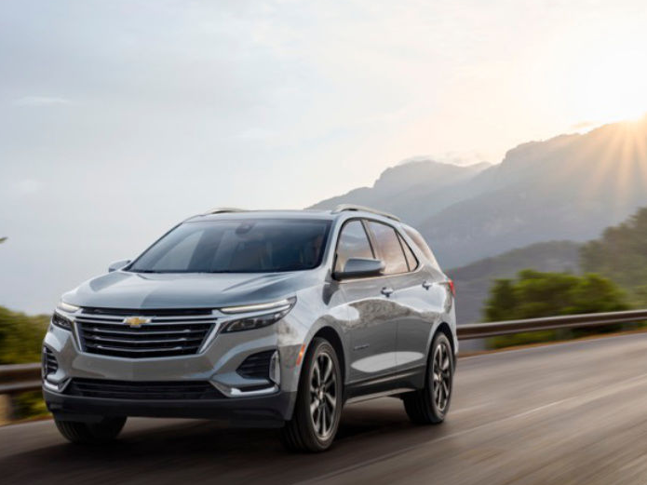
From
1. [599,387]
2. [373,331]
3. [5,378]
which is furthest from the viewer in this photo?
[599,387]

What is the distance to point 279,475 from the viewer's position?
7.73 metres

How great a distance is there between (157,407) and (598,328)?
71.1 feet

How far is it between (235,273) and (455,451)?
2154mm

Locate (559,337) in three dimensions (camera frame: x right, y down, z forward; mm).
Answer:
(5151, 2076, 25347)

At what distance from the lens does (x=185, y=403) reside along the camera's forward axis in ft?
25.3

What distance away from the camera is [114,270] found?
9244mm

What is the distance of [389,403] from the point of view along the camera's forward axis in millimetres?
12433

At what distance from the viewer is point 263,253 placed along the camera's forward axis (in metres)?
9.19

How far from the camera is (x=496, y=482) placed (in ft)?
24.6

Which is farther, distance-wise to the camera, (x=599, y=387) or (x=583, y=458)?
(x=599, y=387)

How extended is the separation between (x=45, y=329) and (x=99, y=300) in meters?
7.77

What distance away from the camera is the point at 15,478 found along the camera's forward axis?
755cm

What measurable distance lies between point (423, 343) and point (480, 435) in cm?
102

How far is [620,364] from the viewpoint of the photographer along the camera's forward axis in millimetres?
17206

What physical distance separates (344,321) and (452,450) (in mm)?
1310

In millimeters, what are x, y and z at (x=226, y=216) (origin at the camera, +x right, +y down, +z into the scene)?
(-813, -218, 9924)

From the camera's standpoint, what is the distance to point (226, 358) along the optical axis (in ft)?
25.6

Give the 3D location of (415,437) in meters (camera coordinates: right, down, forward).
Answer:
(0.77, 1.63, 9.73)

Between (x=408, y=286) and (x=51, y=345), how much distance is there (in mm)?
3367

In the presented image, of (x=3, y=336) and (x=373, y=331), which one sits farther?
(x=3, y=336)

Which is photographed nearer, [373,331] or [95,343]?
[95,343]

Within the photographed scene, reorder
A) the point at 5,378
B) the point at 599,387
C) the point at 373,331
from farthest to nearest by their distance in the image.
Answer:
1. the point at 599,387
2. the point at 5,378
3. the point at 373,331
